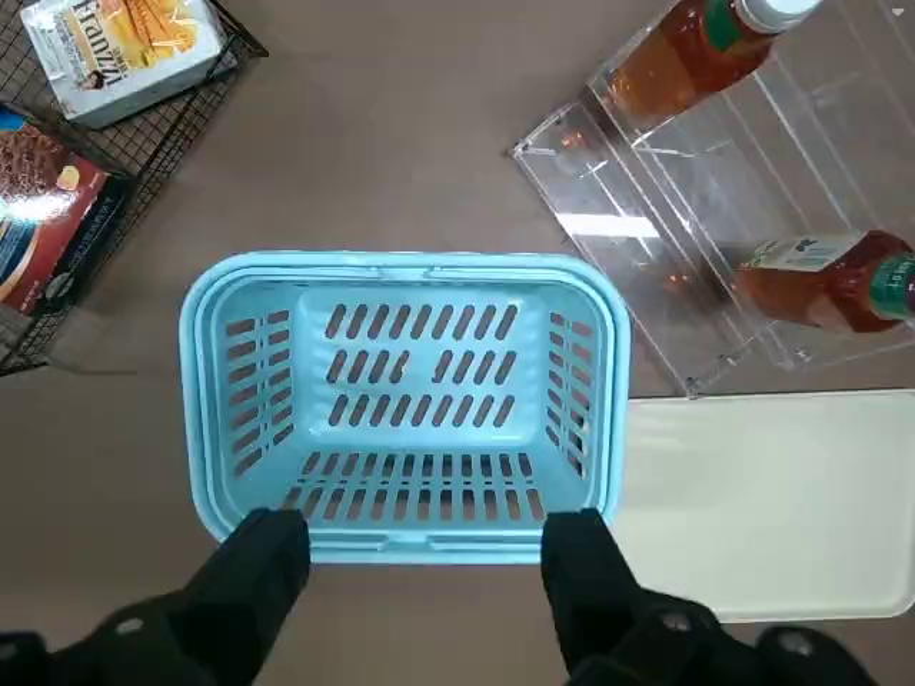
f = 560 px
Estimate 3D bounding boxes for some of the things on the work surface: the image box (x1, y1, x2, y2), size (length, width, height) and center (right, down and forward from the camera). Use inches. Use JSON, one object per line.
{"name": "light blue plastic basket", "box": [180, 252, 630, 563], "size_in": [12.5, 9.1, 7.1], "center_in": [-1.5, 1.5, 19.3]}

